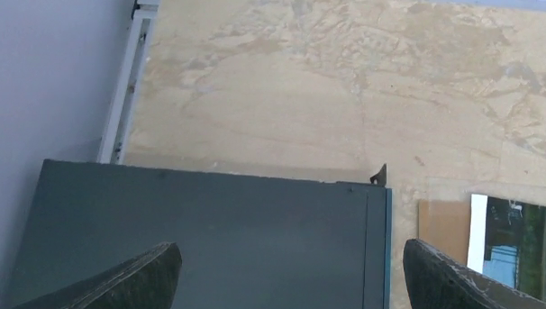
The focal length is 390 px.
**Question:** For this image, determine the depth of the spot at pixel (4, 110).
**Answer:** 315 mm

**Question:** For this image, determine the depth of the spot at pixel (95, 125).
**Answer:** 410 mm

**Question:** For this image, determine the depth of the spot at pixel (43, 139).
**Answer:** 358 mm

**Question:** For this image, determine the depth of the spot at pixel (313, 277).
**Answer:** 290 mm

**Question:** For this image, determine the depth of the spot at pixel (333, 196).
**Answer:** 310 mm

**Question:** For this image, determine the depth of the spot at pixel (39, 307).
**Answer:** 86 mm

